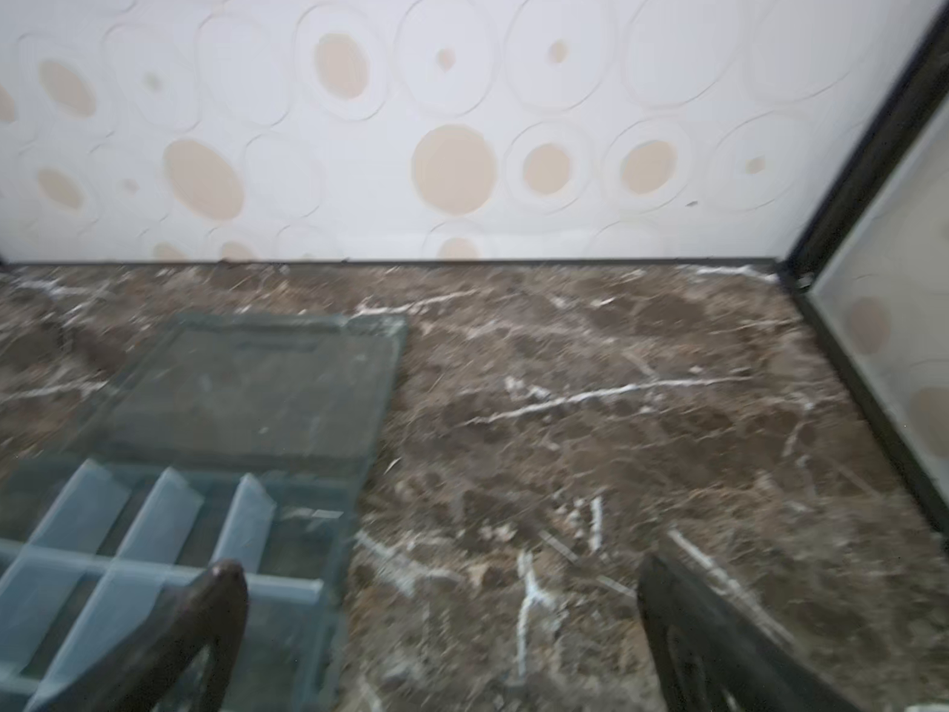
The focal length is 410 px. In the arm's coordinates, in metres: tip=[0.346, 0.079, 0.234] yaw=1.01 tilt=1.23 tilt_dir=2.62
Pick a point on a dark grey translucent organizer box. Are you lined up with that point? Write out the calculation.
Dark grey translucent organizer box: pixel (217, 455)
Going straight down, the gripper lands at: (477, 692)
Error right in the image ≈ -0.232 m
Error up in the image ≈ 0.165 m
Image right, in the arm's axes = (cos(yaw), sin(yaw)) = (cos(1.01), sin(1.01)) = (0.532, 0.847)
Image up, in the arm's axes = (-sin(yaw), cos(yaw)) = (-0.847, 0.532)
Move = error right * image right + error up * image up = -0.232 * (0.532, 0.847) + 0.165 * (-0.847, 0.532) = (-0.263, -0.109) m
New position = tip + move = (0.346, 0.079) + (-0.263, -0.109) = (0.083, -0.030) m
Length of the move = sqrt((-0.263)^2 + (-0.109)^2) = 0.285 m
Lined up (within 0.02 m)? 0.285 >= 0.02, so no
